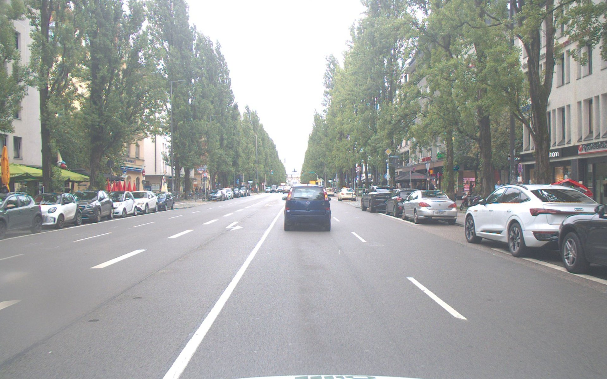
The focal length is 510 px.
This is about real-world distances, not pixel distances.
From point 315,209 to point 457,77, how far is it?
9.87m

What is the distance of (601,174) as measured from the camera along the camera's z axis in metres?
32.8

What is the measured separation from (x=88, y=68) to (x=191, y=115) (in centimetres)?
2635

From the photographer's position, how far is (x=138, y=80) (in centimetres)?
4113

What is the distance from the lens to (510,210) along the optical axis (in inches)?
477

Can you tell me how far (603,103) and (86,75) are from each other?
115 ft

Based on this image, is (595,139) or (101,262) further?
(595,139)

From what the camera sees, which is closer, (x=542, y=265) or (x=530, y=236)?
(x=542, y=265)

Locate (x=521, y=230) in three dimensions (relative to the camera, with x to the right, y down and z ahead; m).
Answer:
(4.83, 0.95, 11.59)

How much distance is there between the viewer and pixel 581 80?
31873mm

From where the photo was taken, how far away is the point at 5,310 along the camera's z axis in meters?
6.37

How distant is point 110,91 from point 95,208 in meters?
17.2

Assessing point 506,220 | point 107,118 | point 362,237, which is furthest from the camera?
point 107,118

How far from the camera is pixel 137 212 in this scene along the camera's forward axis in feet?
107

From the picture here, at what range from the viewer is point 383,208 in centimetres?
3225

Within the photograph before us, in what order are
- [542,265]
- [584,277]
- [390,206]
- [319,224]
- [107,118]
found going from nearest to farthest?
[584,277] < [542,265] < [319,224] < [390,206] < [107,118]

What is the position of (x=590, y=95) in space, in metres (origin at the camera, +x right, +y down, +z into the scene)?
(17.08, -5.28, 30.94)

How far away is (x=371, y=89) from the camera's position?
5561cm

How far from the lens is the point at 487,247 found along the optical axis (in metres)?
13.3

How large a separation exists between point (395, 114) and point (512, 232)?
82.1 feet

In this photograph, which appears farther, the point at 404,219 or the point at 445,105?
the point at 445,105

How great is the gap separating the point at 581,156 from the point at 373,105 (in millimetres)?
38793

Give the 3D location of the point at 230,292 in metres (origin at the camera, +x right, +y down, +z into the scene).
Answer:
(-1.14, 1.48, 7.42)
